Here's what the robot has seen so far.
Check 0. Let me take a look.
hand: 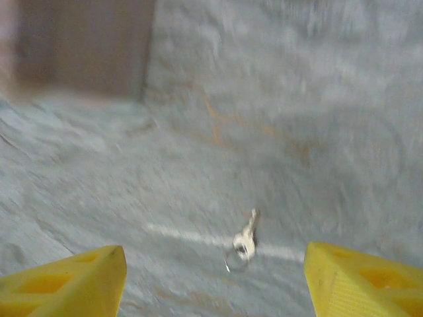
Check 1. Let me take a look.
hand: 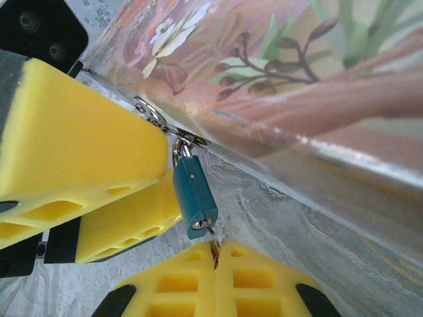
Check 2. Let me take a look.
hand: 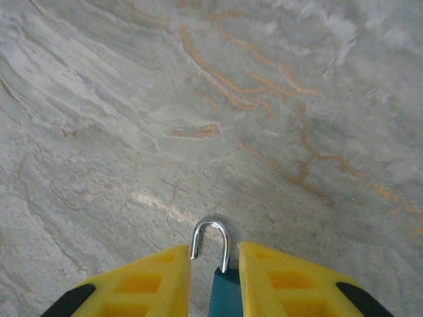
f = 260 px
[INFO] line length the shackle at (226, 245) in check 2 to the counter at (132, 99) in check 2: 8.8 cm.
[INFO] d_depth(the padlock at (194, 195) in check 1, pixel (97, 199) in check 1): 2.3 cm.
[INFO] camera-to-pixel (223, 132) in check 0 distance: 15.4 cm.
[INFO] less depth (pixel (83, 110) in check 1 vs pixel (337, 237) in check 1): Pixel (83, 110) in check 1.
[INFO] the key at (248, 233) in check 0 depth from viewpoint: 15.5 cm.
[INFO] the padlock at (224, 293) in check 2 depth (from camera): 11.6 cm.
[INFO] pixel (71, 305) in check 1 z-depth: 20.8 cm.
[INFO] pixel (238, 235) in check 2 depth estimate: 12.3 cm.
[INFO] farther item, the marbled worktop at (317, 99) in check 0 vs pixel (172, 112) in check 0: Pixel (172, 112) in check 0.
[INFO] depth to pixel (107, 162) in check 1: 6.3 cm.
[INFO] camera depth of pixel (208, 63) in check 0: 15.3 cm.
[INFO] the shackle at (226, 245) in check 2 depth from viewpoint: 12.3 cm.
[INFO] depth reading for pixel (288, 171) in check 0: 14.4 cm.
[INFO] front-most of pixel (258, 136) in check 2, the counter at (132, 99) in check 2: Pixel (258, 136) in check 2.
